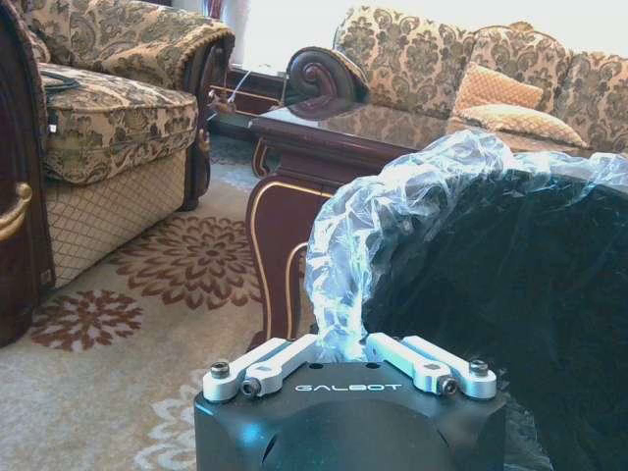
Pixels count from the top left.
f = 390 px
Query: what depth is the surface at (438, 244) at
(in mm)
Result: 234 millimetres
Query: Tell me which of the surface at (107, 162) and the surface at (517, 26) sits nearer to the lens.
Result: the surface at (107, 162)
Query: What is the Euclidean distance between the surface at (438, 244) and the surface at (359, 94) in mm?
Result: 1693 millimetres
